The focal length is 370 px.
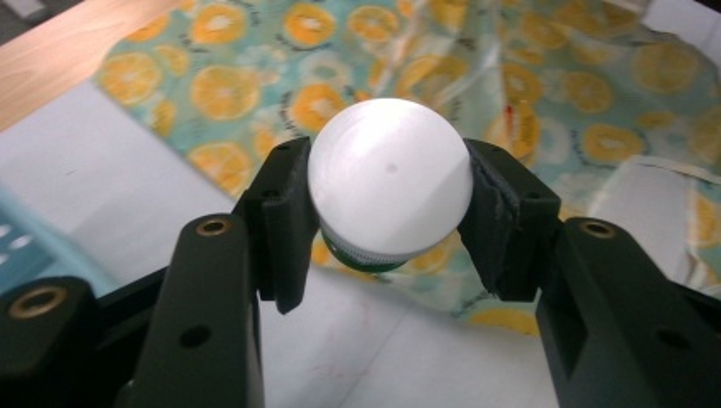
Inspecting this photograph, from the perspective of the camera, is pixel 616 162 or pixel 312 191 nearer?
pixel 312 191

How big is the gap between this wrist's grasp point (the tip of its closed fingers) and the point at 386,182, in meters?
0.025

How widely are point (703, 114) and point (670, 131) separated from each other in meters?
0.023

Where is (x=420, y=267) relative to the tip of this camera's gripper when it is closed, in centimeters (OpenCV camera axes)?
(3.6, 4.8, 14.4)

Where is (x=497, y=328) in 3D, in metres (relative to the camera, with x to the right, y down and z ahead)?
(0.090, 0.082, 0.242)

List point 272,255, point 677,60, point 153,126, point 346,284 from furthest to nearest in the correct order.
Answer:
point 677,60, point 153,126, point 346,284, point 272,255

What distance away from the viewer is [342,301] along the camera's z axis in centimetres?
23.9

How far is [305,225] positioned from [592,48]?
1.258ft

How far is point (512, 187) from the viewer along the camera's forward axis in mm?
72

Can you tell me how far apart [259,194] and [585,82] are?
1.210 feet

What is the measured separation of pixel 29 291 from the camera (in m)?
0.055

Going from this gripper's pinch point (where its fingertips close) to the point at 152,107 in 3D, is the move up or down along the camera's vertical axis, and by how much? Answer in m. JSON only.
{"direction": "up", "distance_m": 0.067}

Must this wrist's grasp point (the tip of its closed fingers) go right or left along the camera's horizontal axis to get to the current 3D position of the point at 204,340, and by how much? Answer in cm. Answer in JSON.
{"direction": "left", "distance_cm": 2.5}

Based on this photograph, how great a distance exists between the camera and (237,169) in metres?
0.264

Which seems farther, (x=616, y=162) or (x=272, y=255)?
(x=616, y=162)

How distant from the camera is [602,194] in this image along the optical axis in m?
0.290

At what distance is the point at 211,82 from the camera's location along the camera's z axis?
0.289 meters

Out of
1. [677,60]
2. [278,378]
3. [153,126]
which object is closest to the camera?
[278,378]

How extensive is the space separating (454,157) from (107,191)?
0.256m

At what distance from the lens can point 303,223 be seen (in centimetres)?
7.9

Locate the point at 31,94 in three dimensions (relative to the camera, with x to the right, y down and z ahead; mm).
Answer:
(-266, -89, 297)

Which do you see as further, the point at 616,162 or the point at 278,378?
the point at 616,162

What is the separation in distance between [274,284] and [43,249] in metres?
0.234

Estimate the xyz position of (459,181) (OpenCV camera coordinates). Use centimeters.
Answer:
(2.3, -0.5, 8.4)

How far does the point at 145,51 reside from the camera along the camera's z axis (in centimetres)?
29.0

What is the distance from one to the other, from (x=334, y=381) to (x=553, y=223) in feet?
0.617

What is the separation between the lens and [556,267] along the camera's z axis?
7.0 cm
